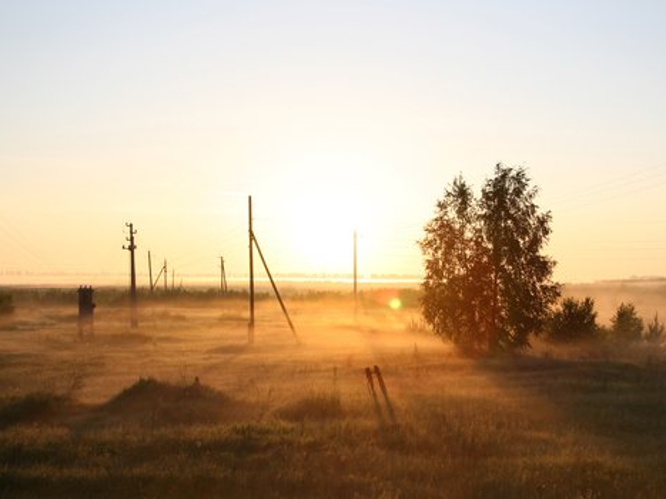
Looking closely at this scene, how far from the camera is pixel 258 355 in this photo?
131 feet

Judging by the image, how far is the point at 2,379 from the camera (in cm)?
2780

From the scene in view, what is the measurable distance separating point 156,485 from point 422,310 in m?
30.8

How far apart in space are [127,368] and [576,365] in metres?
16.8

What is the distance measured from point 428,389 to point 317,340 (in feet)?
100

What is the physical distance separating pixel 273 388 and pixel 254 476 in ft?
37.6

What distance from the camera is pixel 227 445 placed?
15.2 meters

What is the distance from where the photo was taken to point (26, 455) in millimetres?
14568

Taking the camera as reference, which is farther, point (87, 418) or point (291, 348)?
point (291, 348)

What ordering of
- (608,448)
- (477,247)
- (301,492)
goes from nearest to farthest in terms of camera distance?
(301,492)
(608,448)
(477,247)

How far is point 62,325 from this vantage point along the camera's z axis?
67645 millimetres

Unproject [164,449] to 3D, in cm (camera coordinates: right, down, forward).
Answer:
(-292, 349, 1489)

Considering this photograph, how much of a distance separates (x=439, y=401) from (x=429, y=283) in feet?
65.7

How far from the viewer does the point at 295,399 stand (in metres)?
20.4

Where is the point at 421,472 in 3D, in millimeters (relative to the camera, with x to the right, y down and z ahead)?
(1366, 3447, 13065)

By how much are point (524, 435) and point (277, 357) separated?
23456mm

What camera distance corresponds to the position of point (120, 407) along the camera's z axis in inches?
839

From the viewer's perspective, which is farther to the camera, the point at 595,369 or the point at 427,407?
the point at 595,369

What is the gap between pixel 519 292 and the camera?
128 ft

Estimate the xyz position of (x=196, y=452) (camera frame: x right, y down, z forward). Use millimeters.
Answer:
(-2322, 3453, 14525)

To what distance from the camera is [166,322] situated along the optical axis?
71418mm

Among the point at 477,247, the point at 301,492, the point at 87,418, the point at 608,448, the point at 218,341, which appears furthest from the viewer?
the point at 218,341

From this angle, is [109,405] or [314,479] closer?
[314,479]
